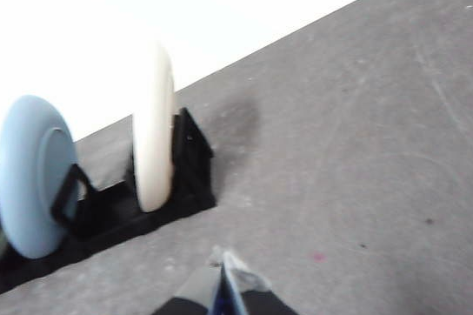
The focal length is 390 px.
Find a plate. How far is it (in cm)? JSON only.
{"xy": [37, 155], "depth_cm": 42.2}
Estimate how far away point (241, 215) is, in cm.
41.4
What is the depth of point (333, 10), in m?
0.714
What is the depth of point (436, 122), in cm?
37.9
